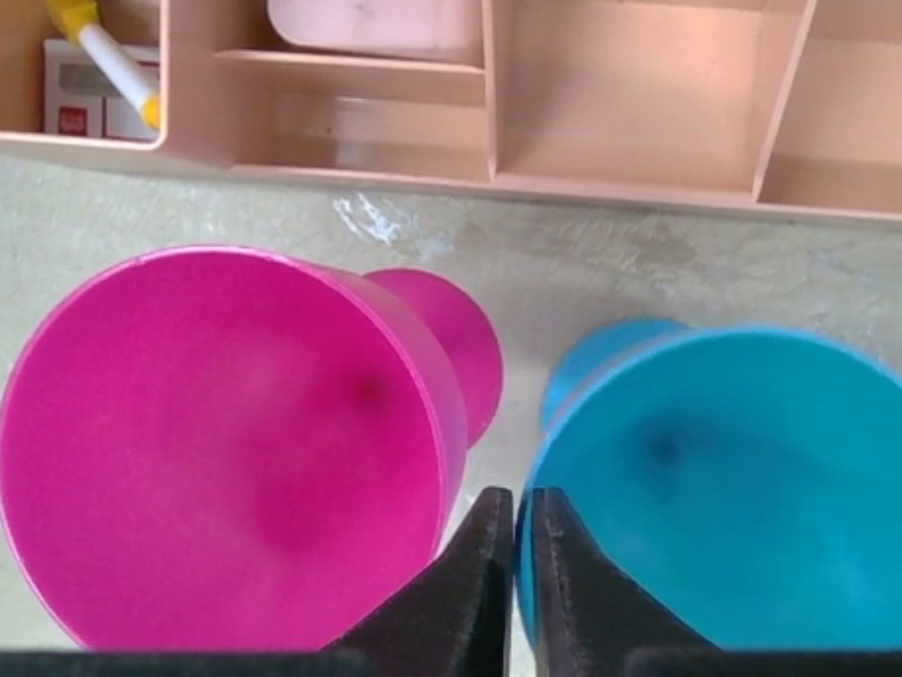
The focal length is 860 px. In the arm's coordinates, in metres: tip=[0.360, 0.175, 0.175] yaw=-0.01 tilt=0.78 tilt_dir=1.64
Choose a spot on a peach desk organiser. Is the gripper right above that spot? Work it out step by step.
Peach desk organiser: pixel (867, 74)
Where the gripper would land: (562, 404)
Error right in the picture ≈ 0.102 m
Error up in the picture ≈ 0.112 m
Picture right, in the arm's axes = (cos(yaw), sin(yaw)) = (cos(-0.01), sin(-0.01)) = (1.000, -0.010)
Picture up, in the arm's axes = (-sin(yaw), cos(yaw)) = (0.010, 1.000)
Move = error right · picture right + error up · picture up = 0.102 · (1.000, -0.010) + 0.112 · (0.010, 1.000) = (0.103, 0.111) m
New position = tip + move = (0.360, 0.175) + (0.103, 0.111) = (0.463, 0.286) m
Distance to move = √(0.103² + 0.111²) = 0.151 m
Lined up (within 0.02 m)? 0.151 ≥ 0.02, so no
